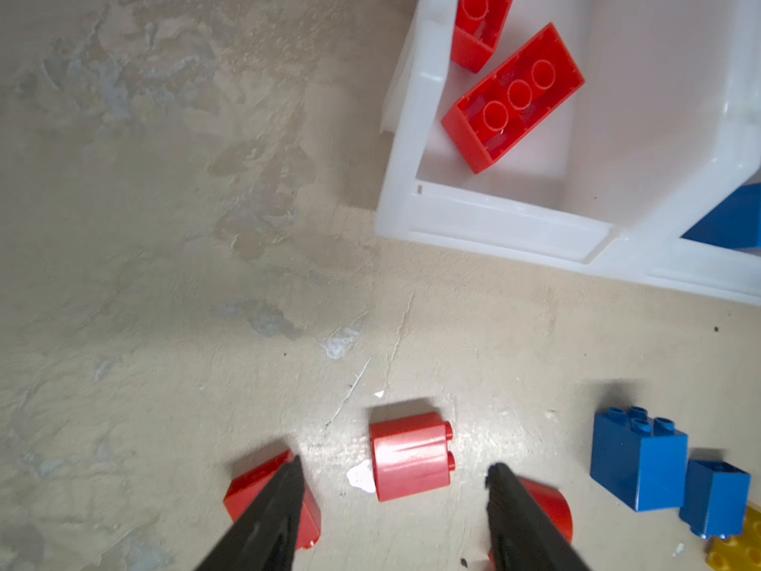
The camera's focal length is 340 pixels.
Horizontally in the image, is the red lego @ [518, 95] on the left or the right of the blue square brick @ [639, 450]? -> left
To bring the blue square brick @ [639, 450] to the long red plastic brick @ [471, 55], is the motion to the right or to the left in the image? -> left
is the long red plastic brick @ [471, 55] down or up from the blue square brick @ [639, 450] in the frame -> up
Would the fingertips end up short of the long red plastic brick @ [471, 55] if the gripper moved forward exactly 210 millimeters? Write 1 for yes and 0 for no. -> 0
